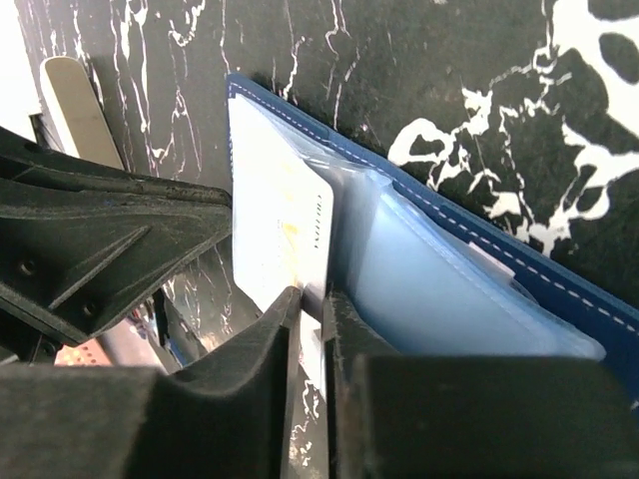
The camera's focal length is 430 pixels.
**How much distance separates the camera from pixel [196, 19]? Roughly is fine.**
The camera is 0.18 meters from pixel [196, 19].

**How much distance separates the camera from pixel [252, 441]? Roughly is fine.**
The camera is 0.07 meters from pixel [252, 441].

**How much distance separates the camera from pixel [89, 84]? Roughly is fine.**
The camera is 0.33 meters from pixel [89, 84].

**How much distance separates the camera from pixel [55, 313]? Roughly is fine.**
The camera is 0.17 meters from pixel [55, 313].

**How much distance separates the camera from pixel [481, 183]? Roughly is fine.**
The camera is 0.10 meters from pixel [481, 183].

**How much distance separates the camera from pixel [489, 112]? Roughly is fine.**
The camera is 0.09 meters from pixel [489, 112].

